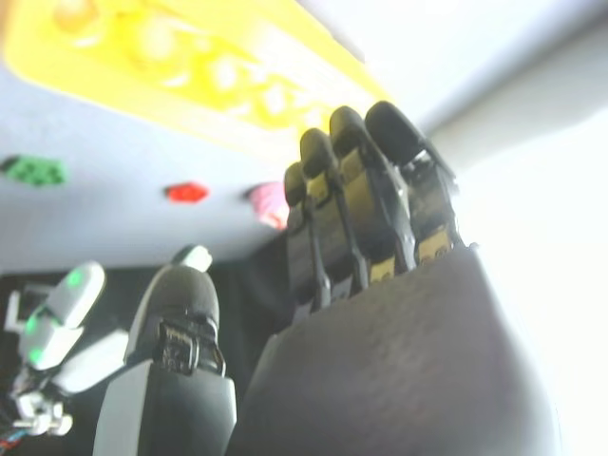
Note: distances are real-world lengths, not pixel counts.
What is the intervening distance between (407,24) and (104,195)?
0.391 m

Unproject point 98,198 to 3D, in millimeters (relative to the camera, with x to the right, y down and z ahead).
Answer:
(-290, -57, 397)

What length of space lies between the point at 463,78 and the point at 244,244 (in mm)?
559

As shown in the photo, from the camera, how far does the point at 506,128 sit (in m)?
0.367

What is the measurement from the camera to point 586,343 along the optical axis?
0.353 m

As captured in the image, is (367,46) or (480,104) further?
(480,104)

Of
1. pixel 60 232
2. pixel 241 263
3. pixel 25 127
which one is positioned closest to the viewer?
pixel 25 127

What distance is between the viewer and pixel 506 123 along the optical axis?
0.368m

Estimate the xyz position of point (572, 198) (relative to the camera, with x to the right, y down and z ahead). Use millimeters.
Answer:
(265, -48, 333)

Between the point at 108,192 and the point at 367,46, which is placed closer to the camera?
the point at 367,46

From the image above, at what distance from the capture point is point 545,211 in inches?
14.14

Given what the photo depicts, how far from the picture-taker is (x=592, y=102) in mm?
300

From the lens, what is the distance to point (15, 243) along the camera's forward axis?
17.76 inches

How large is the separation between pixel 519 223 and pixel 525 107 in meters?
0.135

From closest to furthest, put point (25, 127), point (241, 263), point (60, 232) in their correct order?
point (25, 127)
point (60, 232)
point (241, 263)

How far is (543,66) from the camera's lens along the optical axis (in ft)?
1.122

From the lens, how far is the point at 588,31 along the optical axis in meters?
0.312

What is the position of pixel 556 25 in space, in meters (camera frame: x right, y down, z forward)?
(0.221, -0.208, 0.291)

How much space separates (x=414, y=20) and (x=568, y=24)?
0.172m

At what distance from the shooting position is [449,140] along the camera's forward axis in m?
0.427

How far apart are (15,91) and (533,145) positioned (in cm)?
47.6

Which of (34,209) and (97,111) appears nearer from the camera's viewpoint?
(97,111)

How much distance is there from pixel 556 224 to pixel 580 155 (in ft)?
0.258
